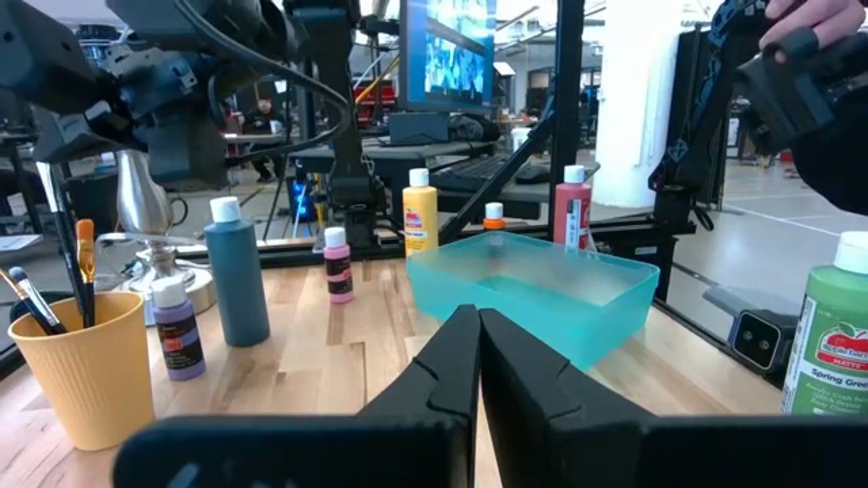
1. Vertically in the image, from the teal bottle at (231, 235) to the yellow cup: up or down?
(A) down
(B) up
A
2. When the teal bottle at (231, 235) is moved to the yellow cup, does it go right or left in the photo?
(A) right
(B) left
B
3. The spot occupied by the teal bottle at (231, 235) is where the purple bottle at (172, 307) needs to end up; what move in the camera's left/right, up/down and forward/back directions gets it there?
(A) 4 cm to the right, 7 cm up, 4 cm forward
(B) 4 cm to the left, 7 cm up, 4 cm forward
(C) 4 cm to the right, 7 cm down, 4 cm forward
(D) 4 cm to the left, 7 cm down, 4 cm forward
A
